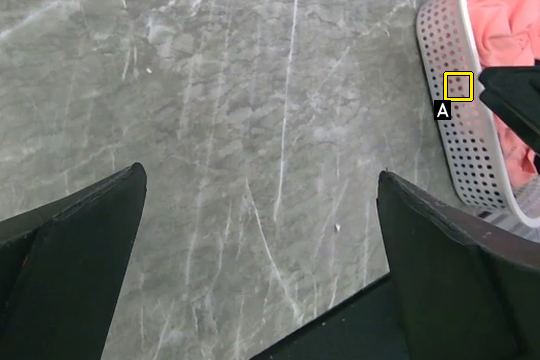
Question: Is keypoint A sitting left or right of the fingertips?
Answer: Right

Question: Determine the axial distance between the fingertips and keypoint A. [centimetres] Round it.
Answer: ~29 cm

